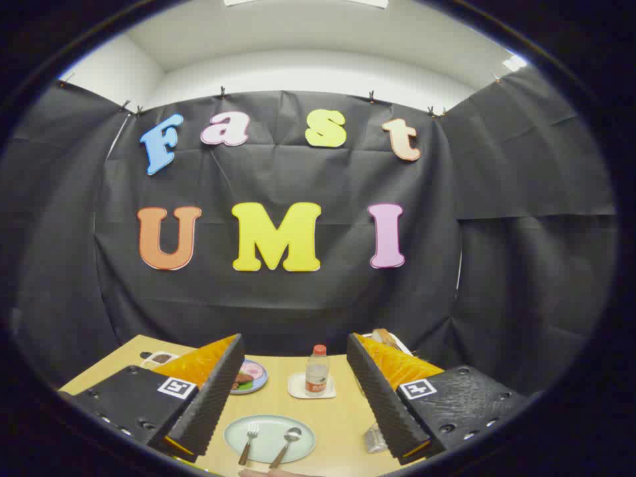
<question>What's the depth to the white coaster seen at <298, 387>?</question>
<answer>48.8 cm</answer>
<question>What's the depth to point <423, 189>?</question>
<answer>88.8 cm</answer>
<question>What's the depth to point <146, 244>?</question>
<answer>71.8 cm</answer>
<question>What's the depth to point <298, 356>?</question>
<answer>80.4 cm</answer>
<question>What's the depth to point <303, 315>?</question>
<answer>82.0 cm</answer>
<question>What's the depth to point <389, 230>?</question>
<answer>87.8 cm</answer>
